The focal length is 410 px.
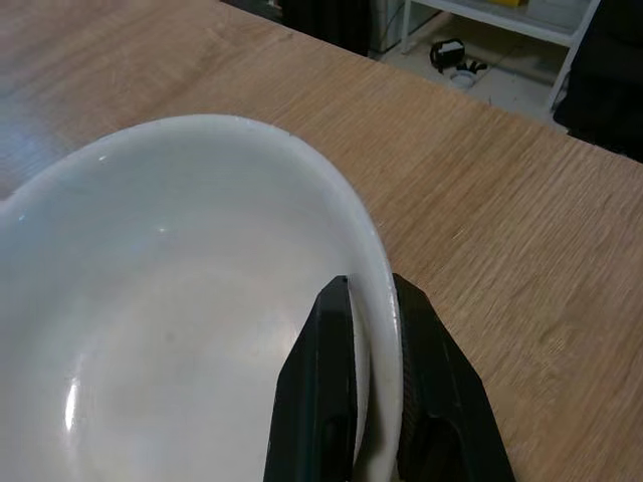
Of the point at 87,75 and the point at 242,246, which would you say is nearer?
the point at 242,246

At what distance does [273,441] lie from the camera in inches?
2.49

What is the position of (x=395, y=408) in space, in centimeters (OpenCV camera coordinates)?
(1.3, 3.0, 7.0)

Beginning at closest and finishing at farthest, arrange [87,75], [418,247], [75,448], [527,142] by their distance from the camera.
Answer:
[75,448] → [418,247] → [527,142] → [87,75]

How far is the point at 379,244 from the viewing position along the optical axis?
8.5cm

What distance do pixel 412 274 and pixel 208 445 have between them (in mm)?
91

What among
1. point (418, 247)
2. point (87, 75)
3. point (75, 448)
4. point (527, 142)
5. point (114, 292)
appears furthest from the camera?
point (87, 75)

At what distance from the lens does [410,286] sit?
8.7 cm

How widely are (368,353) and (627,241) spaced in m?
0.128

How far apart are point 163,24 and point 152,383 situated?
274mm

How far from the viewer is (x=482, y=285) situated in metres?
0.150

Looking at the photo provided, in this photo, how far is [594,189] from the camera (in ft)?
0.541

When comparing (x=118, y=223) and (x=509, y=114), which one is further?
(x=509, y=114)

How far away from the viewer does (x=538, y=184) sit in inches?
6.73

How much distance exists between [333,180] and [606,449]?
0.109 meters

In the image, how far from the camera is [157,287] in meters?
0.134

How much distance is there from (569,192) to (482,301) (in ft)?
0.209

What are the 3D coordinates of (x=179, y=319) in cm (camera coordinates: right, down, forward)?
(-4.4, 2.7, 12.7)

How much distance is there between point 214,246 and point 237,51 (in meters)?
0.184

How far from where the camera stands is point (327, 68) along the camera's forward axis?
243 millimetres

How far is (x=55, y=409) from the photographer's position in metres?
0.123

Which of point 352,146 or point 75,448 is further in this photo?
point 352,146

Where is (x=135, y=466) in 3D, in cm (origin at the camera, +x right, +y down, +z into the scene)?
(-5.0, 6.3, 11.0)
